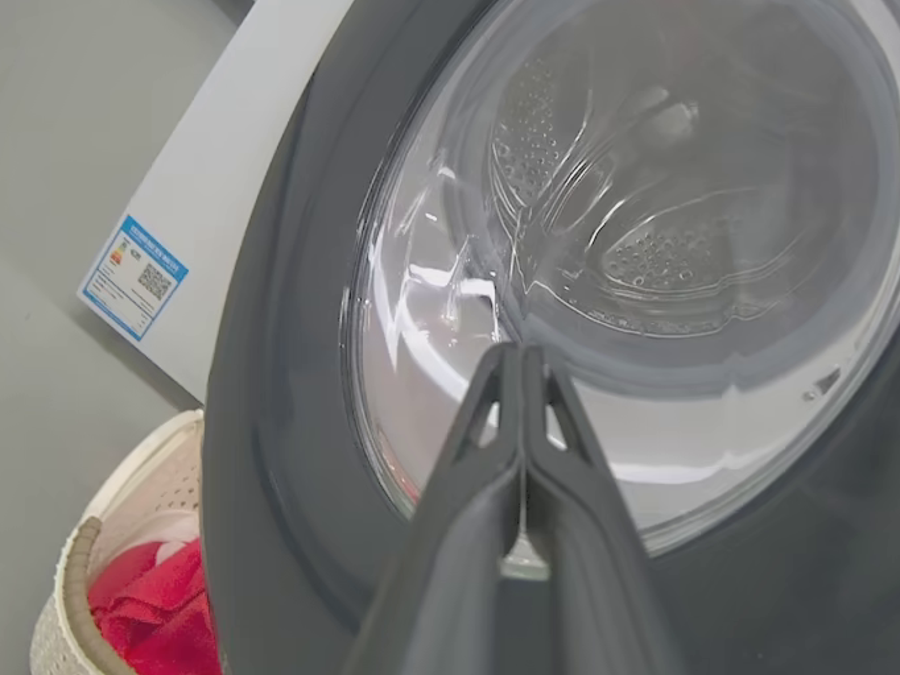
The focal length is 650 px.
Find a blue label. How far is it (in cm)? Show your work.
Position in the image: (133, 277)
Endpoints: (100, 256), (167, 303)
Size in pixels = √((167 - 100)² + (303 - 256)²) = 82 px
Physical size ≈ 6.5 cm
Distance from the camera = focal length × physical size / size in pixels = 650 × 6.5 / 82 = 51.5 cm
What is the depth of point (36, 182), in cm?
61.8
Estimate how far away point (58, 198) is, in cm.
62.5
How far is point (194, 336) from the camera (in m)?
0.53
